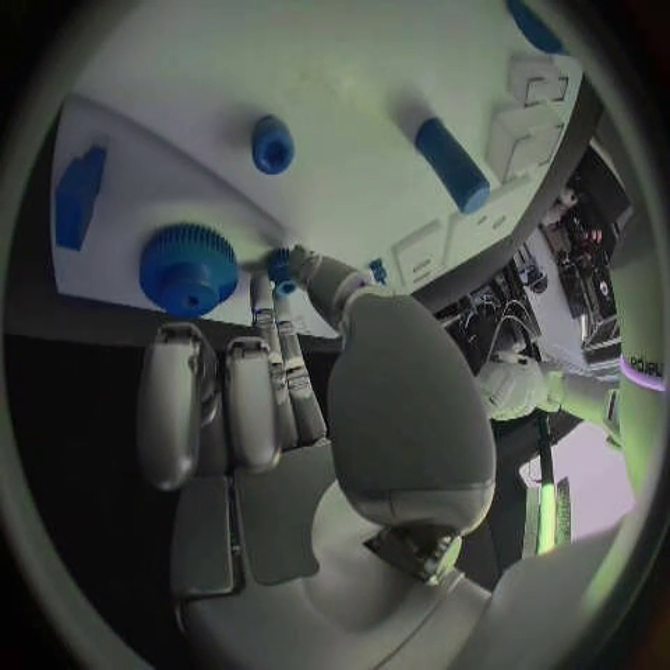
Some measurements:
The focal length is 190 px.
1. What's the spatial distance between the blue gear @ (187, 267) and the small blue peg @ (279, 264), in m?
0.058 m
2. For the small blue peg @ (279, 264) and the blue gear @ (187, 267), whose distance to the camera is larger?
the small blue peg
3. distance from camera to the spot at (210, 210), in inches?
3.0 in
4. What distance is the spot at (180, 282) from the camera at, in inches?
3.1 in
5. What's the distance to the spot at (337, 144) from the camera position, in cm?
6.7 cm
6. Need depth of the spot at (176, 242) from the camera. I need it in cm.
7.2 cm
